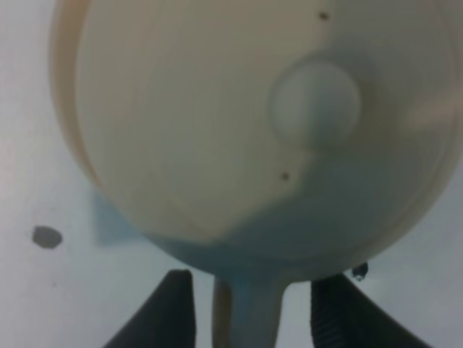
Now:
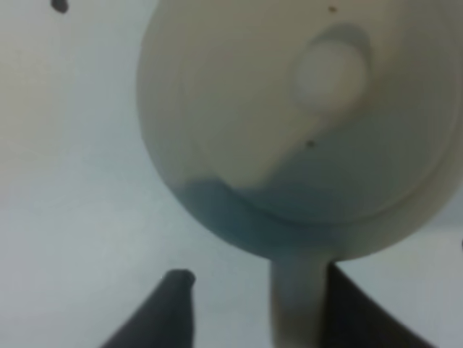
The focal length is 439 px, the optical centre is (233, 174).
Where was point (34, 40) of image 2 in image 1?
out of view
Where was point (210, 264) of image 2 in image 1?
[87, 221]
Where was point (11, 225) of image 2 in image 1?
out of view
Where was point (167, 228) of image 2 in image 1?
[44, 166]
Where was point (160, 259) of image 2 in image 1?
[24, 201]
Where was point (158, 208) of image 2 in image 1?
[39, 139]
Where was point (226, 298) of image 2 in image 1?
[95, 264]
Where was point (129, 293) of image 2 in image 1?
out of view
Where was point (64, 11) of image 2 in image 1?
out of view
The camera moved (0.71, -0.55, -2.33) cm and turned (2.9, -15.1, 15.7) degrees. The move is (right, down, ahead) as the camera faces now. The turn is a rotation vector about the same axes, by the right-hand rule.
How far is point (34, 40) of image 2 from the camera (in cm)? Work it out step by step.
In image 1: out of view, so can't triangulate
Depth by eye ≈ 16.6 cm
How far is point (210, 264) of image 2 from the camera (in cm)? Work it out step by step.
In image 1: (87, 221)
Lens distortion: small
With the camera's turn undone = (87, 221) rotated by (-2.9, 15.1, -15.7) degrees = (226, 262)
Shift in x = 226 − 210 = 16 px
Pixels from centre = 226 − 233 = -7 px
Depth = (focal length × move right − pixels from centre × move ahead) / shift = (439 × 0.71 − (-7) × (-2.33)) / 16 = (311.69 − 16.31) / 16 = 295.38 / 16 = 18.5 cm
